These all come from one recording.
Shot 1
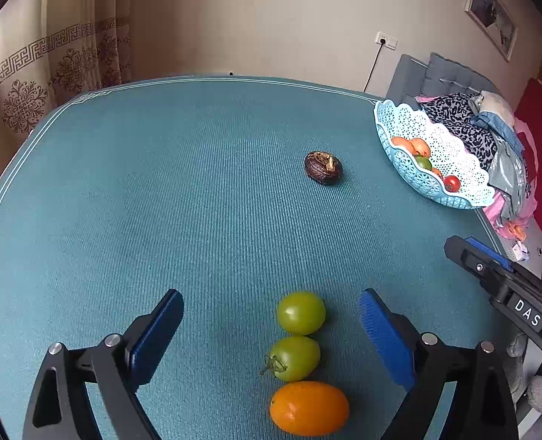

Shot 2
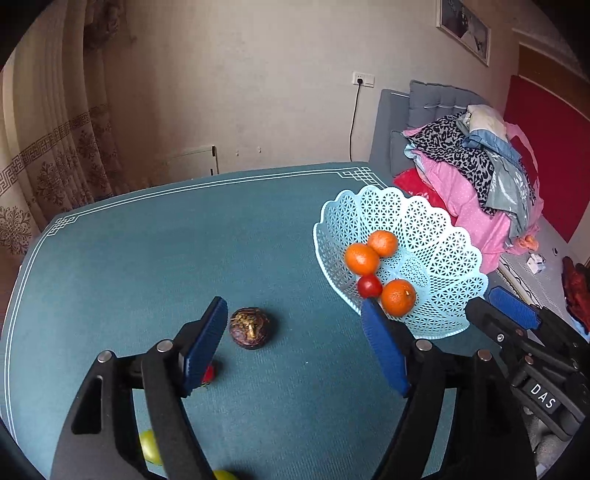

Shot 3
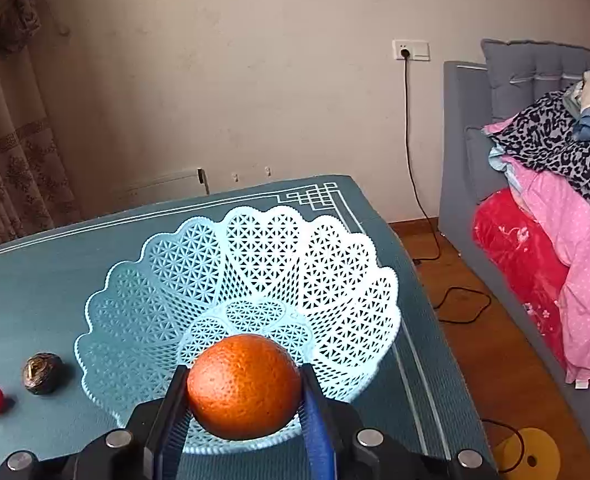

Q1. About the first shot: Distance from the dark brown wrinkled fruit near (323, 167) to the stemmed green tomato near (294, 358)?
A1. Close to 172 millimeters.

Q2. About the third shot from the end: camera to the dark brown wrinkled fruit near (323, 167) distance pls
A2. 219 millimeters or so.

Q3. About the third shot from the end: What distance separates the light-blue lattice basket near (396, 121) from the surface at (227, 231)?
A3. Roughly 324 millimeters in a straight line.

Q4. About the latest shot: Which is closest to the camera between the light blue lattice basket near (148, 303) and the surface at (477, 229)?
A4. The light blue lattice basket near (148, 303) is nearer.

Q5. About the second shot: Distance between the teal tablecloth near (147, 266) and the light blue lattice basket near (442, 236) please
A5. It's about 400 millimeters.

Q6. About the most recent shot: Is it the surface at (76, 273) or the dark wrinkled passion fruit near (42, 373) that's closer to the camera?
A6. Closer: the dark wrinkled passion fruit near (42, 373)

